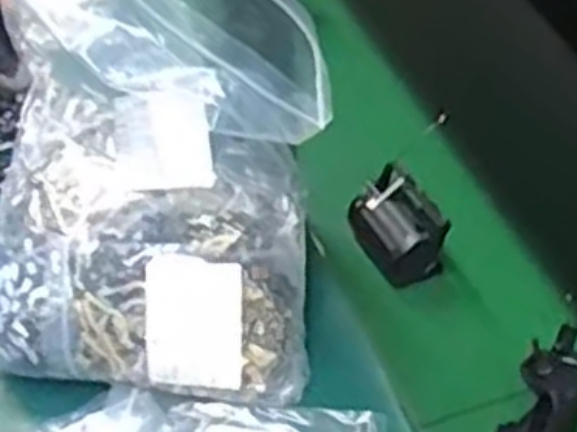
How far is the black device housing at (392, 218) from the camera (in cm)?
65.9
